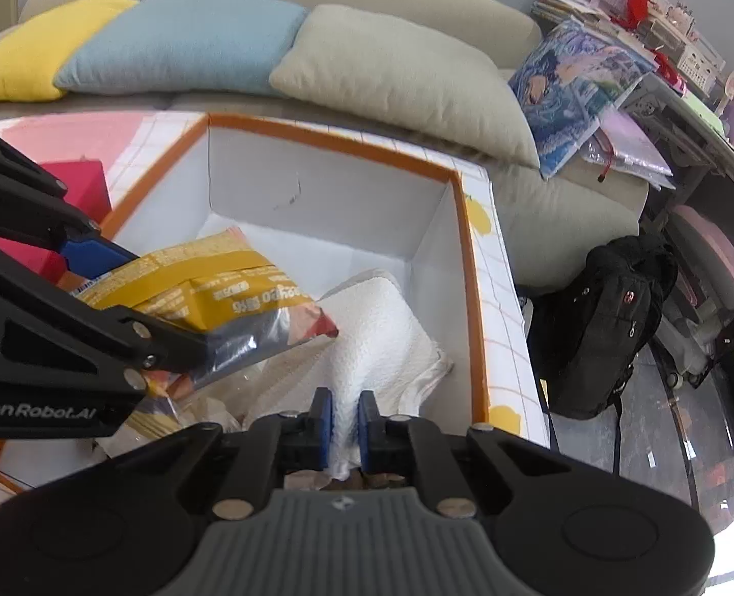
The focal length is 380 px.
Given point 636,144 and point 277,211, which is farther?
point 636,144

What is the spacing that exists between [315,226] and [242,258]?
20.4 cm

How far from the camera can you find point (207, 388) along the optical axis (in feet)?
0.487

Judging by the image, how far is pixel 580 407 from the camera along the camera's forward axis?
75.2 cm

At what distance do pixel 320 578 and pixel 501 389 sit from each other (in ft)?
0.992

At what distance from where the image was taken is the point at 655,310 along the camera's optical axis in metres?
0.663

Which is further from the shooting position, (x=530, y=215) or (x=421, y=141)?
(x=530, y=215)

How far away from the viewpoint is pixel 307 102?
0.535 m

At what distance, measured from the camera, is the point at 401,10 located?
92.5 cm

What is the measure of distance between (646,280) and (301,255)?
722 millimetres

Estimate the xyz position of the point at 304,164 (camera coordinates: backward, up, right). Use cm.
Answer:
(-29.7, 11.0, -5.0)

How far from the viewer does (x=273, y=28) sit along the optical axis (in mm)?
529

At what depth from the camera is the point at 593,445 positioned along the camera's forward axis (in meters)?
0.765

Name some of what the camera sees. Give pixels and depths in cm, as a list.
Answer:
- towel (377, 323): 16.4 cm
- box (332, 135): 27.7 cm
- black backpack (607, 323): 64.9 cm
- snack bag (209, 282): 13.4 cm

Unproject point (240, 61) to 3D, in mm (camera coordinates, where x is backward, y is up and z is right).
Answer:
(-481, 367, -188)

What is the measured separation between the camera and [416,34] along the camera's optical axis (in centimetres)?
62.4

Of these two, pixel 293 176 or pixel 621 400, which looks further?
pixel 621 400

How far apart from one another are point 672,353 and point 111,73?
1652 millimetres
